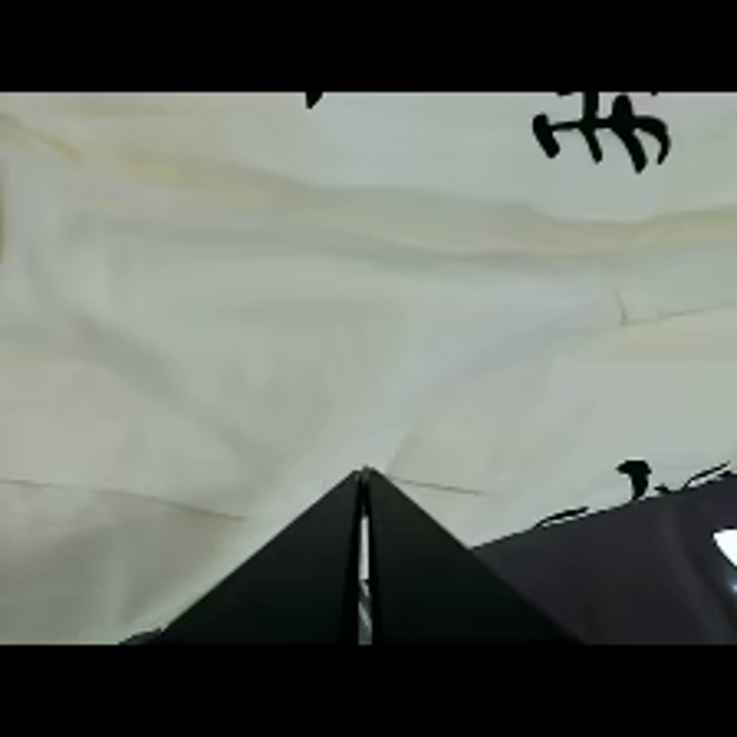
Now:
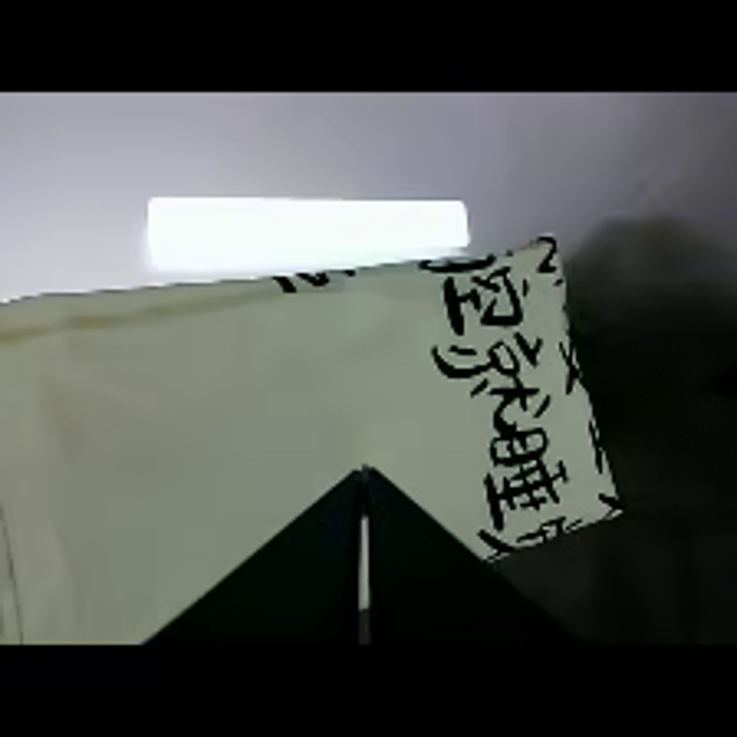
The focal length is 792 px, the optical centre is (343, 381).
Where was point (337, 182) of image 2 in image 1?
out of view
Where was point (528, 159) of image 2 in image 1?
out of view
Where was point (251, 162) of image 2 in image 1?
out of view
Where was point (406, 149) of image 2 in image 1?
out of view
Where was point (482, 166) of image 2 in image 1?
out of view
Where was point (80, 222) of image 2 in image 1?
out of view
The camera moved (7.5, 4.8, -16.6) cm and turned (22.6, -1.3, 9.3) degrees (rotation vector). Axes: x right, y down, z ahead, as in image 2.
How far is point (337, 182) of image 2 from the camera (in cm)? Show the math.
Match in image 1: out of view, so can't triangulate
Estimated depth ≈ 45.2 cm
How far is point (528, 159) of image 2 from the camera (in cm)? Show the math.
Match in image 1: out of view, so can't triangulate
Estimated depth ≈ 49.8 cm
